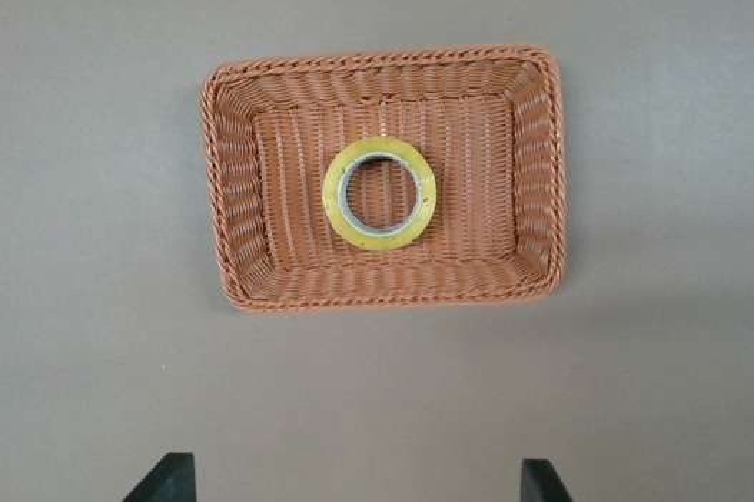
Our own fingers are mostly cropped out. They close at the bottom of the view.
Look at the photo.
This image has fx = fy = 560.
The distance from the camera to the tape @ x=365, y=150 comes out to 53.9 cm.
